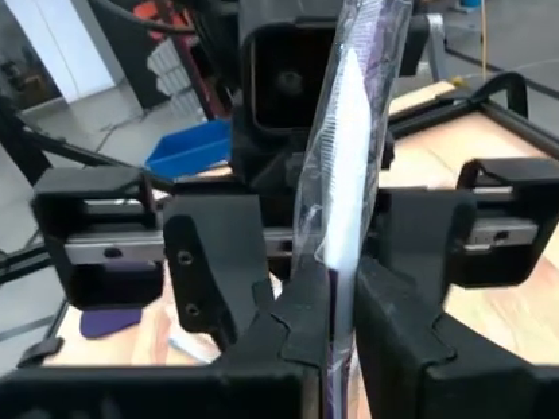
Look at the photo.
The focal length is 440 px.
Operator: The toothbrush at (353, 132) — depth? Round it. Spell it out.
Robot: Four inches.
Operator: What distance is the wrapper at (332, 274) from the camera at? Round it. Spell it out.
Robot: Four inches.
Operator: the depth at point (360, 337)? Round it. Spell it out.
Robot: Four inches.
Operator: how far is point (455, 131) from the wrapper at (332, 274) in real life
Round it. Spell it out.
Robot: Twenty-seven inches.
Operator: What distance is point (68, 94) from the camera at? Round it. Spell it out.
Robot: Two hundred six inches.
